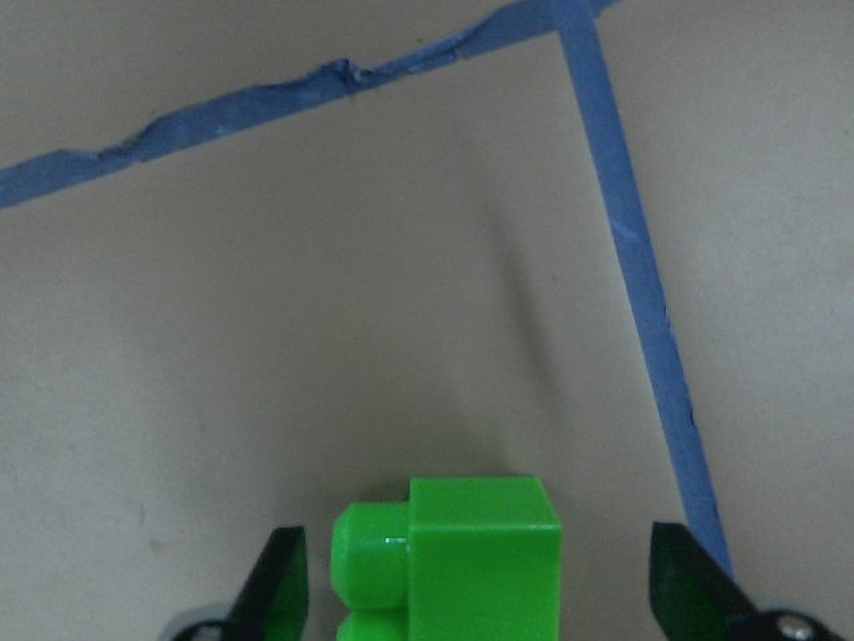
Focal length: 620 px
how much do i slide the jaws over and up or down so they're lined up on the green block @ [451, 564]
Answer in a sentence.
Jog 0.6 centimeters left and 0.1 centimeters down.
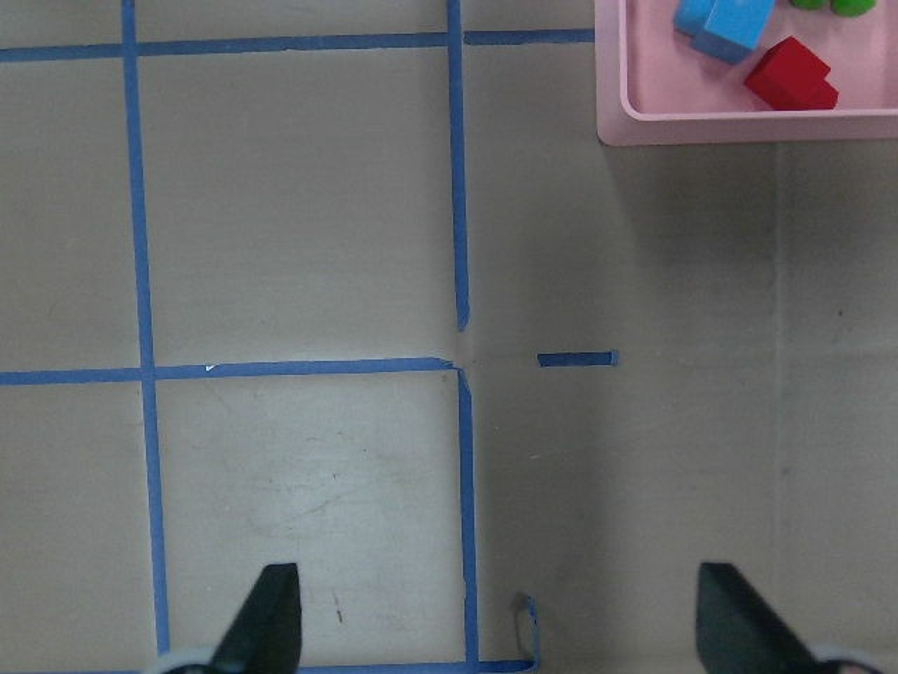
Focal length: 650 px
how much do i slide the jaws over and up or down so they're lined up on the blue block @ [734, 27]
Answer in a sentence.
Jog 17.8 centimeters right and 23.7 centimeters up.
